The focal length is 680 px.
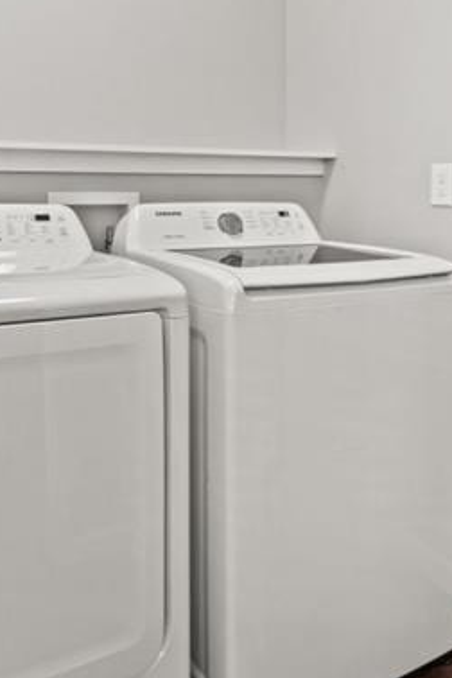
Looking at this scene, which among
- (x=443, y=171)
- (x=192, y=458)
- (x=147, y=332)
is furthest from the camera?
(x=443, y=171)

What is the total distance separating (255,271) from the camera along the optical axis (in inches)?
50.9

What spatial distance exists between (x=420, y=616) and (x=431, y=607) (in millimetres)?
32

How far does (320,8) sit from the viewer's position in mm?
2044

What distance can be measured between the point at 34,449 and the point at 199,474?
0.39 m

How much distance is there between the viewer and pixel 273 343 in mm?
1261

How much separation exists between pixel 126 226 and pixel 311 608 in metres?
0.93

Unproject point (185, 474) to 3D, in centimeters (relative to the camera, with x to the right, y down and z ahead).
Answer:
(-7, 22, 123)

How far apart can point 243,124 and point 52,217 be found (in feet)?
2.67

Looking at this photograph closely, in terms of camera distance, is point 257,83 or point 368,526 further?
point 257,83

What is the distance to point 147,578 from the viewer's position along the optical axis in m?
1.22

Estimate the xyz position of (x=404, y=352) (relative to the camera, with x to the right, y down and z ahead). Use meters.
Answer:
(0.35, 0.02, 1.42)

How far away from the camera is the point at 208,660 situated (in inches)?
55.3

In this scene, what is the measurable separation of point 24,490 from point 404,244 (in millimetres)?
1265

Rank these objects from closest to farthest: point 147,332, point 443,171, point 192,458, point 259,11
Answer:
point 147,332 < point 192,458 < point 443,171 < point 259,11

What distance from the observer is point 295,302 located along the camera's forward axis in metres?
1.27

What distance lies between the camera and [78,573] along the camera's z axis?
1145 millimetres

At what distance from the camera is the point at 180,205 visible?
1774 millimetres

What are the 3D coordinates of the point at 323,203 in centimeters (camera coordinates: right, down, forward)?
(32, -45, 222)

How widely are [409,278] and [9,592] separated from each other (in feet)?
3.00

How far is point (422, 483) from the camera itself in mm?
1498

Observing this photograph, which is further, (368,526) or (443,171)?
(443,171)

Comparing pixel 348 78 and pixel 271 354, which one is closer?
pixel 271 354
